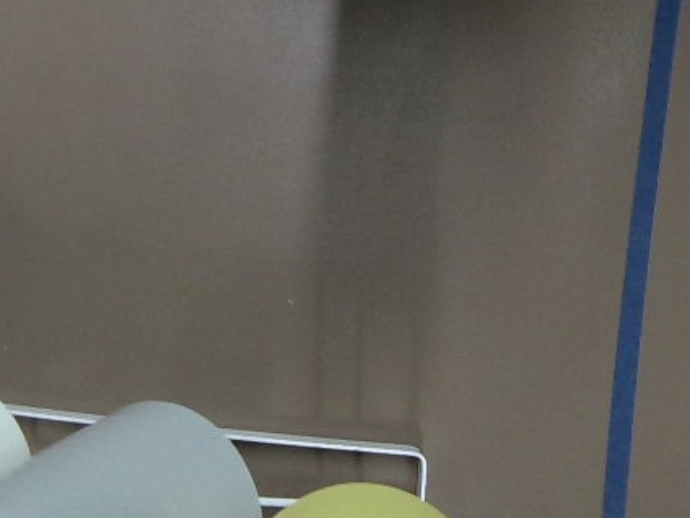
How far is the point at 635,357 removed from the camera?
1.122 ft

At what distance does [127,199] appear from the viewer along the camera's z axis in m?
0.34

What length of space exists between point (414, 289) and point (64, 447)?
175mm

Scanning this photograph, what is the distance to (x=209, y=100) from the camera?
1.128 feet

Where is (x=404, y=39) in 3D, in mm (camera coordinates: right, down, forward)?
(27, -101, 348)

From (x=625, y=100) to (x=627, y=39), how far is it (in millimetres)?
28

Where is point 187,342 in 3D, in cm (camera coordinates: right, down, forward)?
(-7.1, 3.8, 33.7)

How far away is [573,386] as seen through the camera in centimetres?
34.1

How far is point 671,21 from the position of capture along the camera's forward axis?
0.35m

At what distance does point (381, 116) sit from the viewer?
34.6 centimetres

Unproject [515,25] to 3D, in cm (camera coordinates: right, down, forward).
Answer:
(7.8, -10.8, 35.0)

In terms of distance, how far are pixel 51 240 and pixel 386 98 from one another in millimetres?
167

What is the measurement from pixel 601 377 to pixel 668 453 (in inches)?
1.70

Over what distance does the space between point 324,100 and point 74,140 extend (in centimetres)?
11.8

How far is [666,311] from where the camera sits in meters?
0.34

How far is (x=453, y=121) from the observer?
0.35m

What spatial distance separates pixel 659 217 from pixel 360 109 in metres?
0.14

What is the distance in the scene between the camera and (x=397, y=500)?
0.18 metres
